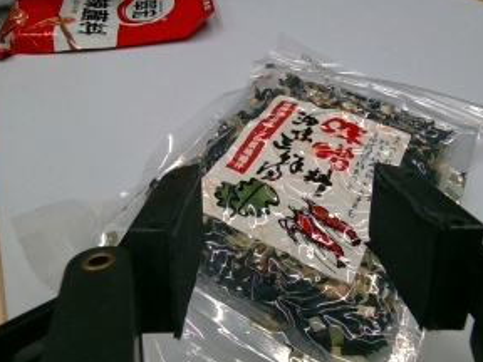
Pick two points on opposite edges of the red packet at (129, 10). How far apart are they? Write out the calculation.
Real span ≈ 20.3 cm
Endpoints: (4, 23), (211, 2)
Span in pixels = sqrt((211 - 4)^2 + (23 - 2)^2) = 208 px
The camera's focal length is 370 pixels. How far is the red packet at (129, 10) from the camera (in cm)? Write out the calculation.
Depth = focal length * real span / span in pixels = 370 * 20.3 / 208 = 36.1 cm
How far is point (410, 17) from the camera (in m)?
0.39
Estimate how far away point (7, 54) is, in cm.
34.2
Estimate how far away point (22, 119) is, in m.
0.28
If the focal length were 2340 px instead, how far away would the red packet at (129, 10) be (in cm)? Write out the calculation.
Depth = focal length * real span / span in pixels = 2340 * 20.3 / 208 = 228.4 cm
